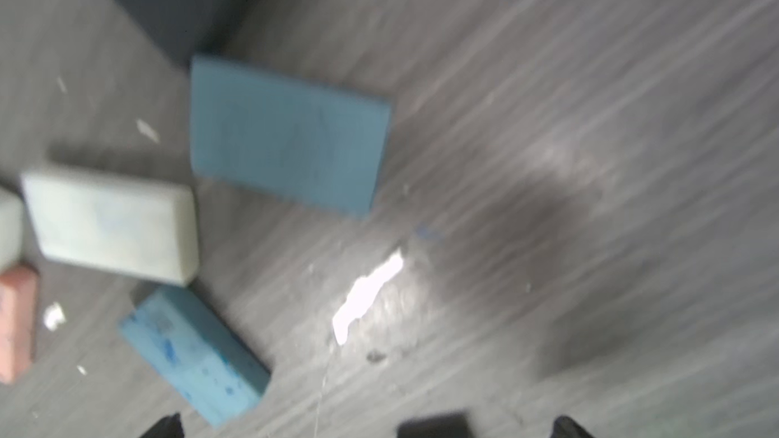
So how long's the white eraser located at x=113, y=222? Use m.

Around 0.050 m

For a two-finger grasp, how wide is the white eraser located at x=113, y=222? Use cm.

Around 2.8 cm

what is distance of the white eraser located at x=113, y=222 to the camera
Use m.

Around 0.103 m

